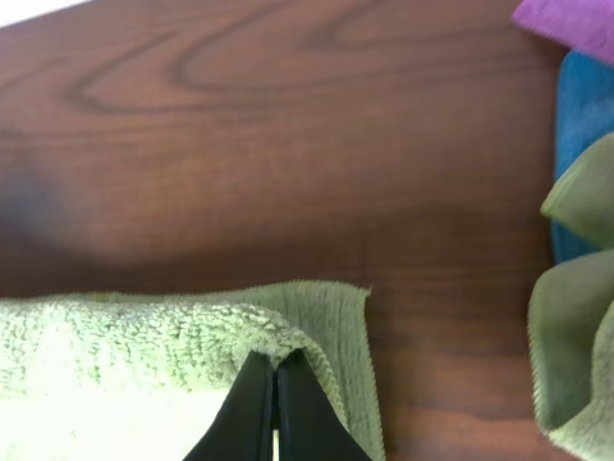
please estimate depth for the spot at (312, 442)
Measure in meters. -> 0.057 meters
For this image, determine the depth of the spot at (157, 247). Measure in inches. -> 9.7 inches
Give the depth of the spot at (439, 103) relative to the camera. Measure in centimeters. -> 23.6 centimeters
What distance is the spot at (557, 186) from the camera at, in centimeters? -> 18.8 centimeters
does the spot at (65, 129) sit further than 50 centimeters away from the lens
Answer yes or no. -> no
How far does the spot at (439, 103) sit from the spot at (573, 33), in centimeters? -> 7.0 centimeters
